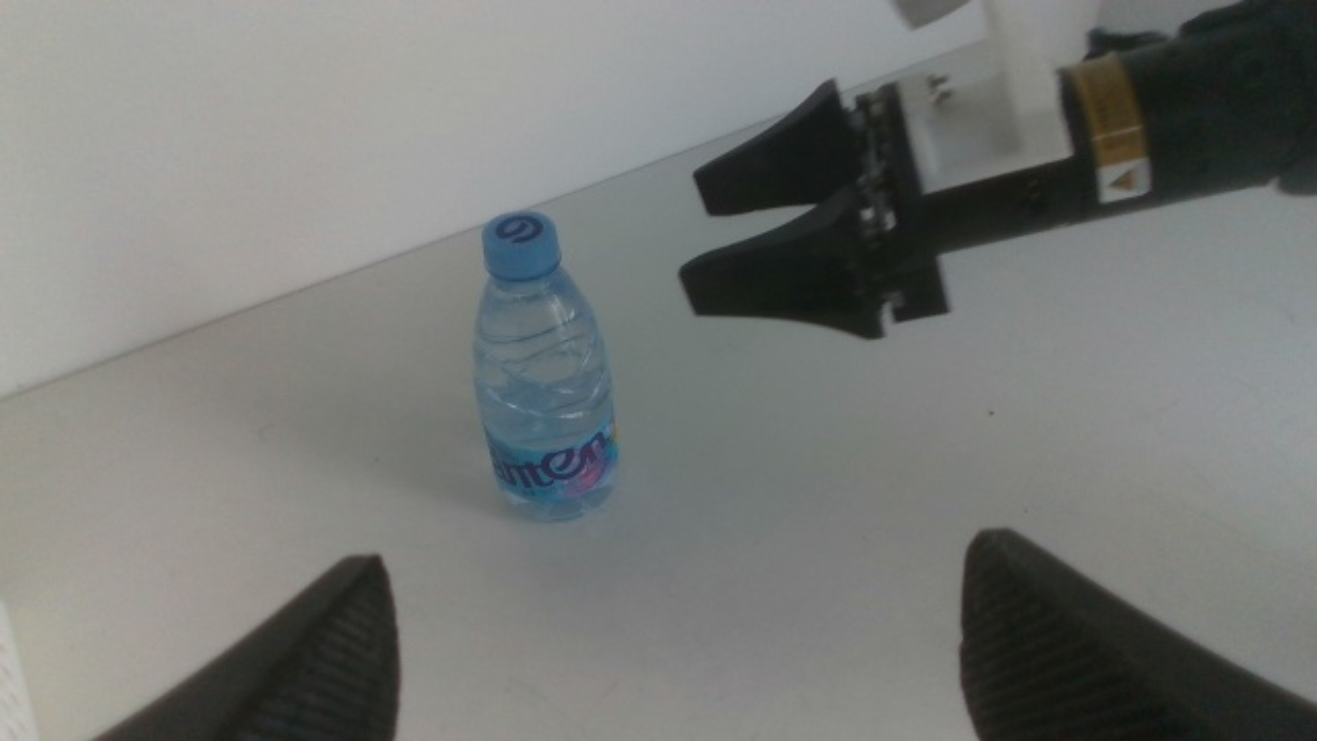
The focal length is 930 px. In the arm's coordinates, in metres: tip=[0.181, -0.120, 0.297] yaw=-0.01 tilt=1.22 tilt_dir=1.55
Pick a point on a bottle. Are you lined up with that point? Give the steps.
Bottle: at (550, 371)
Where the gripper would land if it went straight down: below the image
Offset right in the image ≈ -0.051 m
Offset up in the image ≈ 0.242 m
Image right, in the arm's axes = (cos(yaw), sin(yaw)) = (cos(-0.01), sin(-0.01)) = (1.000, -0.010)
Image up, in the arm's axes = (-sin(yaw), cos(yaw)) = (0.010, 1.000)
Move = offset right × image right + offset up × image up = -0.051 × (1.000, -0.010) + 0.242 × (0.010, 1.000) = (-0.049, 0.243) m
Goal = tip + move = (0.181, -0.120) + (-0.049, 0.243) = (0.132, 0.123) m
Length of the move = √((-0.049)² + 0.243²) = 0.248 m
Lined up (within 0.02 m)? 0.248 ≥ 0.02, so no
